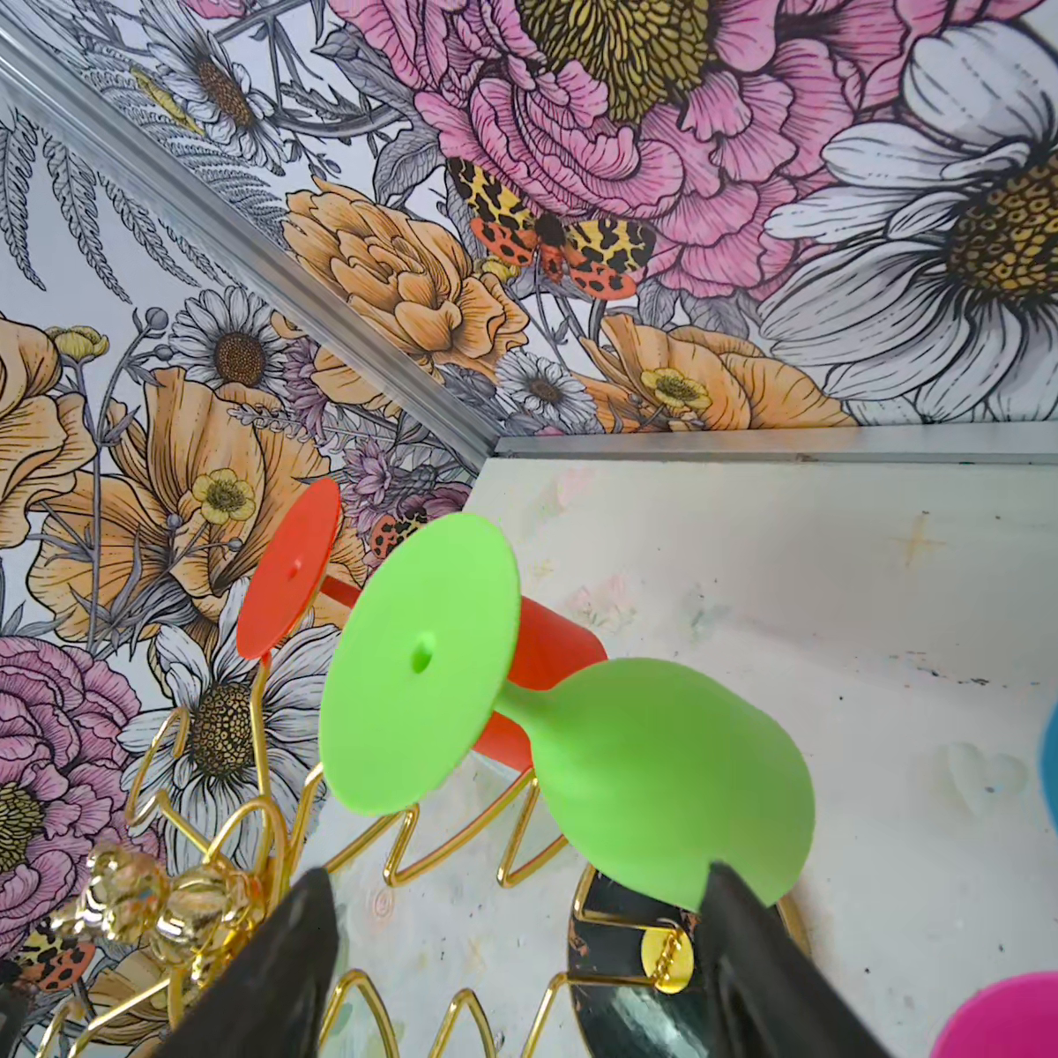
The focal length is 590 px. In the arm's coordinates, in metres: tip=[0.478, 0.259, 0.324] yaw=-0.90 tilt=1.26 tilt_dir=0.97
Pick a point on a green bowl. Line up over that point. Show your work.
Green bowl: at (676, 787)
Spot straight below the gripper: (963, 998)
Gap right in the image: about -0.016 m
Gap up in the image: about 0.043 m
Image right, in the arm's axes = (cos(yaw), sin(yaw)) = (cos(-0.90), sin(-0.90)) = (0.622, -0.783)
Image up, in the arm's axes = (-sin(yaw), cos(yaw)) = (0.783, 0.622)
Move = gap right * image right + gap up * image up = -0.016 * (0.622, -0.783) + 0.043 * (0.783, 0.622) = (0.024, 0.039) m
New position = tip + move = (0.478, 0.259) + (0.024, 0.039) = (0.502, 0.298) m
Length of the move = sqrt(0.024^2 + 0.039^2) = 0.046 m
Lined up before the move (within 0.02 m)? 0.046 >= 0.02, so no
